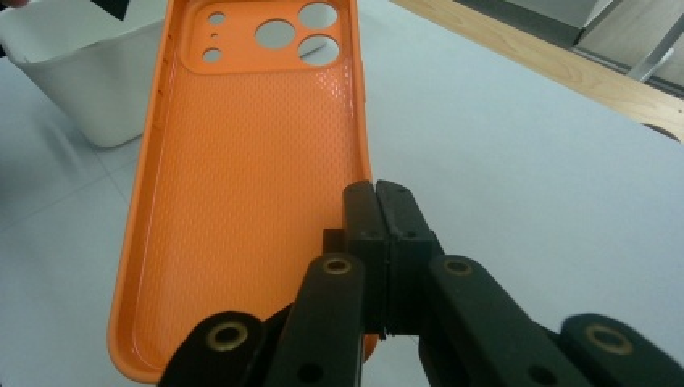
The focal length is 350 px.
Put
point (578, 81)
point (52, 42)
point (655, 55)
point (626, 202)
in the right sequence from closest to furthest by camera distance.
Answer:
point (626, 202) → point (52, 42) → point (578, 81) → point (655, 55)

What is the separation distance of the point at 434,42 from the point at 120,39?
318 millimetres

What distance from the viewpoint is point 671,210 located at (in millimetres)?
272

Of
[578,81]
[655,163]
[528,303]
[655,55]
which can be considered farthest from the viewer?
[655,55]

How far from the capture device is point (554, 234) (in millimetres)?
261

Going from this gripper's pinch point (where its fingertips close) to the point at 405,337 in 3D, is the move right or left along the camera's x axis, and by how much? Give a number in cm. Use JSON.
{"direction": "right", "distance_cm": 3.2}

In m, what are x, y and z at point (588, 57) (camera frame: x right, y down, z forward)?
(0.970, -0.535, 1.368)

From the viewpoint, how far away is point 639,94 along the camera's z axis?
37.6 centimetres

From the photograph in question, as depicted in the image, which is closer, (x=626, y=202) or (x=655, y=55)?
(x=626, y=202)

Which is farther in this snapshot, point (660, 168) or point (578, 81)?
point (578, 81)

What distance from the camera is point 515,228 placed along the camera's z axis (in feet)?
0.870

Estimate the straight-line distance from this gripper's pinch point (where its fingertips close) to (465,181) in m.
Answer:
0.203

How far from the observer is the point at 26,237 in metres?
0.266

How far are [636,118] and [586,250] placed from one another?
0.650ft

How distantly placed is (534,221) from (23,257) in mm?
383

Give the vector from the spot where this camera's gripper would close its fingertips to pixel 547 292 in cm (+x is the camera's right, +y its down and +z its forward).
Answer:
(13.1, 6.1, 12.4)

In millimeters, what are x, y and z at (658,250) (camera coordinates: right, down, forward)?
(230, 42, 253)

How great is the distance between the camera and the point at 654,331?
22.0 cm

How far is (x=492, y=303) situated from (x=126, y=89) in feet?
1.044

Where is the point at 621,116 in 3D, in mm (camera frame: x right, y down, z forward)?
(269, -73, 334)

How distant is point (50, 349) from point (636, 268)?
39.4 centimetres

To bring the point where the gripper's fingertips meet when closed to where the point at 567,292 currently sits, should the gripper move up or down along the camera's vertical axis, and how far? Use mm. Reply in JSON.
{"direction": "down", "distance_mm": 61}

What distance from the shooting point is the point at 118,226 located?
271mm

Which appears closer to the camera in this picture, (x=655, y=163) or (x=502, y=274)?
(x=502, y=274)

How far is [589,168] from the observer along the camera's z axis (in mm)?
298

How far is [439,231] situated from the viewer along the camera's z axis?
264mm

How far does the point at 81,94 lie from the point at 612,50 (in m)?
1.762
